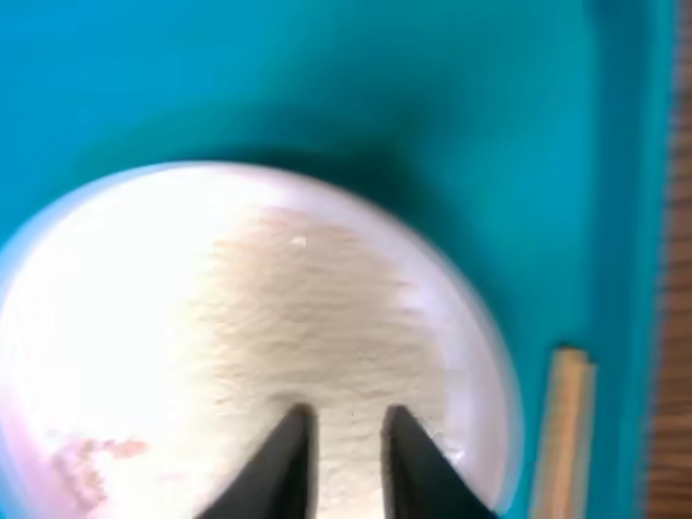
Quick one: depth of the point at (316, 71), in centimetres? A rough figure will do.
15 centimetres

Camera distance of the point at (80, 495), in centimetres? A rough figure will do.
17 centimetres

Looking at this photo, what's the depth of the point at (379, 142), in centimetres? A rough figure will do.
16 centimetres

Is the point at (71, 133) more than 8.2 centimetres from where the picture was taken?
yes

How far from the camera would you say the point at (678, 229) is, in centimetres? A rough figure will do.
16 centimetres

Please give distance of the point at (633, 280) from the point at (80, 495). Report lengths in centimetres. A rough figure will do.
21 centimetres

